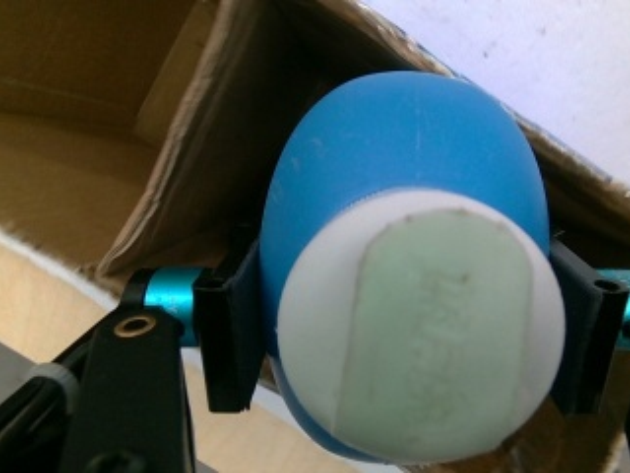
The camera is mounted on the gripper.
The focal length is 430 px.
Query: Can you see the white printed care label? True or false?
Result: False
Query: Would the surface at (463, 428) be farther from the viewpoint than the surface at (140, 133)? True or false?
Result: False
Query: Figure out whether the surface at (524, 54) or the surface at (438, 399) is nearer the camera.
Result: The surface at (438, 399)
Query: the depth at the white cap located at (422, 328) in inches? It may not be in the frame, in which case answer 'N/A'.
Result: 2.4 inches
